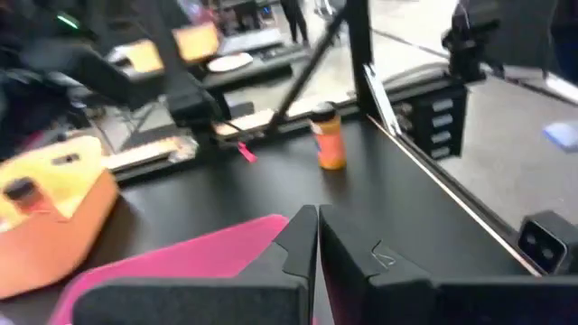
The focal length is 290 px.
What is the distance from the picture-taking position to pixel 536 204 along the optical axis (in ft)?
4.395

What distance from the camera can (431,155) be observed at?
0.729 m

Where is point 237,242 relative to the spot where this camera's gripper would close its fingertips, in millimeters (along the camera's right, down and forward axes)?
(-76, 74, 243)

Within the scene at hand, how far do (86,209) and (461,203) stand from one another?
0.570 metres

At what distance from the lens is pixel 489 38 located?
2.025ft

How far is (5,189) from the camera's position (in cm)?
48.8

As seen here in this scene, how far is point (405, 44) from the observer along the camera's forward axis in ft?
11.913

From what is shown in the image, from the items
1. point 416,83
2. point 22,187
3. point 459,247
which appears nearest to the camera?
point 459,247

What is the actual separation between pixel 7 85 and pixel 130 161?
50.2cm

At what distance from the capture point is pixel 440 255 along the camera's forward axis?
0.328 metres

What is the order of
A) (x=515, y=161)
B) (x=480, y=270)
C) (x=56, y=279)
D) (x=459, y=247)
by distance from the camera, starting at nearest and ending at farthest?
(x=480, y=270)
(x=459, y=247)
(x=56, y=279)
(x=515, y=161)

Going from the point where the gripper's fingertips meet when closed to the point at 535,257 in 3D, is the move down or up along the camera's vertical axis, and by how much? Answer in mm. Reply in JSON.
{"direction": "down", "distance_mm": 72}

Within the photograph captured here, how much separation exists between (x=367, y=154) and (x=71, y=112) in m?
0.426

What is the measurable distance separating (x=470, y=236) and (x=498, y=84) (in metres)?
2.624

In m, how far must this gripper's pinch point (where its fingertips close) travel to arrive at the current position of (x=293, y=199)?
0.360

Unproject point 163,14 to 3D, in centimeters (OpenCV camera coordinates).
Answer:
(-23.2, -27.3, 52.6)

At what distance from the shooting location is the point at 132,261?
0.337m

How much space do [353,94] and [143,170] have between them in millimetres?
509

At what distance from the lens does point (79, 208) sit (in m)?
0.461

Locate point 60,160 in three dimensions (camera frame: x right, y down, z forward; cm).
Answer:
(-46.8, -1.0, 58.7)

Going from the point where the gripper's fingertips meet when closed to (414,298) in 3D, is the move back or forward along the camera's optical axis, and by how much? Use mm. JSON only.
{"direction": "back", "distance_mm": 69}

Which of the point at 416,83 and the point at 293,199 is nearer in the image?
the point at 293,199

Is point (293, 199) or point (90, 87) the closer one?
point (90, 87)

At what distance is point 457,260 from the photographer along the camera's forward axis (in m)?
0.319

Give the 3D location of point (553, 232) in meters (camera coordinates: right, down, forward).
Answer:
(0.238, 0.061, 0.263)

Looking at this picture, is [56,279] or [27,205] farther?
[27,205]

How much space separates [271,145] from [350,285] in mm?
570
